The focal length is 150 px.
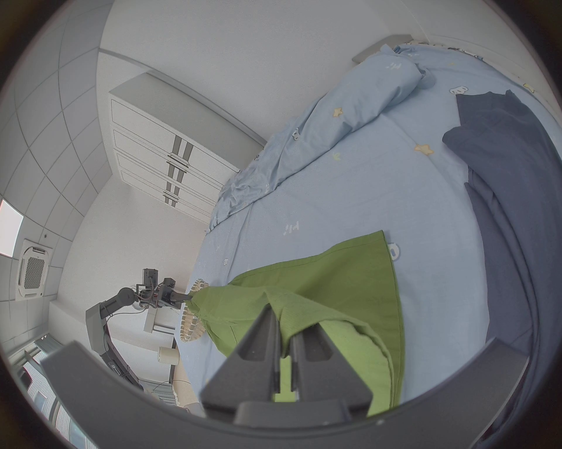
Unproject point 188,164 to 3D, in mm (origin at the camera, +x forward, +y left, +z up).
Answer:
(1299, 903, 593)

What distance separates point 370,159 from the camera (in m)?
0.278

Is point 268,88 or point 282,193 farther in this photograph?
point 268,88

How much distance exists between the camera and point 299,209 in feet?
1.304

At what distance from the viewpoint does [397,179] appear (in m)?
0.213

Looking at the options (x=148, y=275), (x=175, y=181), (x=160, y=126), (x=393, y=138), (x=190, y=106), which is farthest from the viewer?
(x=175, y=181)

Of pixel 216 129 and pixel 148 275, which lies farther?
pixel 216 129

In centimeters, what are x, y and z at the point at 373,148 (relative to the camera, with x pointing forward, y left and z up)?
(28.1, -20.8, 16.8)

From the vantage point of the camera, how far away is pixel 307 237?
0.330 meters

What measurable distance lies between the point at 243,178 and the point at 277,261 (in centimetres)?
63.5

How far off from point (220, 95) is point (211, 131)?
1.270ft

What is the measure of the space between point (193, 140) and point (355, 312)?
1453 mm

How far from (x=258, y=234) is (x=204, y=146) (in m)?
1.073

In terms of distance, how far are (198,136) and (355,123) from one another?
127.1 cm

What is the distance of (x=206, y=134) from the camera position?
1143 mm

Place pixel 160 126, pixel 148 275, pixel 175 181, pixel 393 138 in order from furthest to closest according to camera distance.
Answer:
pixel 175 181 → pixel 160 126 → pixel 148 275 → pixel 393 138

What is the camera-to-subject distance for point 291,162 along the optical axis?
1.643 feet

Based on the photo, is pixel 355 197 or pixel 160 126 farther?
pixel 160 126

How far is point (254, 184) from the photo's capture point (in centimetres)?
67.4

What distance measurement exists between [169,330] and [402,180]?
407.1 centimetres

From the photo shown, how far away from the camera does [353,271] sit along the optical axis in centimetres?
21.0

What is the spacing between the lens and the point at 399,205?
0.196m

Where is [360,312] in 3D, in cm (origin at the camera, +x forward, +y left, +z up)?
(17.4, -10.9, -11.9)
